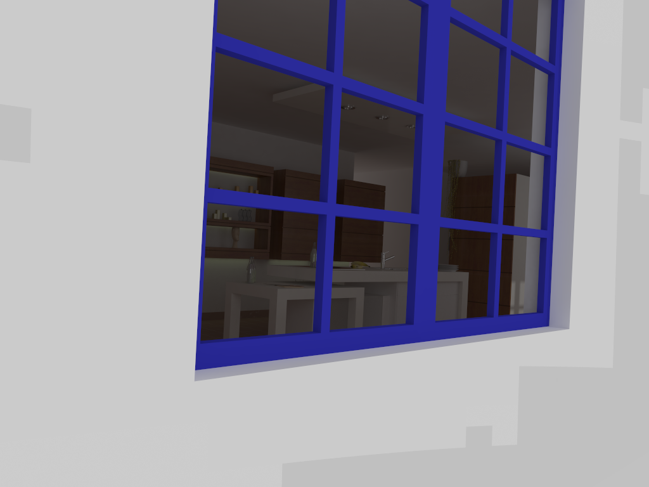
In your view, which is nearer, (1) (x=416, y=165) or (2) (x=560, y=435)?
(1) (x=416, y=165)

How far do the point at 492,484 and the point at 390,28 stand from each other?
298 cm

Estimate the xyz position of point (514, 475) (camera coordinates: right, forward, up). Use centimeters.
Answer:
(67, 199, -82)

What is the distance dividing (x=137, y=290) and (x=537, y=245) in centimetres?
184

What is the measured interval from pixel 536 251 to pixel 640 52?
1191mm

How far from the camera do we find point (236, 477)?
119 cm

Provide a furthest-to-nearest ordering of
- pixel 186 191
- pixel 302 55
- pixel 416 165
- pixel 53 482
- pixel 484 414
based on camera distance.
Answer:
pixel 302 55
pixel 484 414
pixel 416 165
pixel 186 191
pixel 53 482

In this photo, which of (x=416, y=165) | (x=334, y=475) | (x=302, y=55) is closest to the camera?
(x=334, y=475)

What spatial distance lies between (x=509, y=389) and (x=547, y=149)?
98 cm

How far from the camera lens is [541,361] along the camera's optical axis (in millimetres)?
2112

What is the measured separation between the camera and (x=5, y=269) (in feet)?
2.89

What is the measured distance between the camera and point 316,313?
57.7 inches

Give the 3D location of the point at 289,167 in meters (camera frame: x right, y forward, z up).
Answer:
(-0.49, 7.94, 1.08)

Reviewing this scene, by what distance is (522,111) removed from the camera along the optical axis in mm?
5824

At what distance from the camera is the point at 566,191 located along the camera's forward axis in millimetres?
2299

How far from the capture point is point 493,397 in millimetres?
1883

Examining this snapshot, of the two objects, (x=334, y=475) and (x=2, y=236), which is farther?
(x=334, y=475)

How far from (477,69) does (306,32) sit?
1.50 metres

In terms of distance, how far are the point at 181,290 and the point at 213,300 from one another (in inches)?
244

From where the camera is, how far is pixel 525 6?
3374mm

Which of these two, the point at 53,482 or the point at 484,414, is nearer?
the point at 53,482

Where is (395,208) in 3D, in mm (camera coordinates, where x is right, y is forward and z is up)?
(1314, 10358, 648)

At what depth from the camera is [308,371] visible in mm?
1318
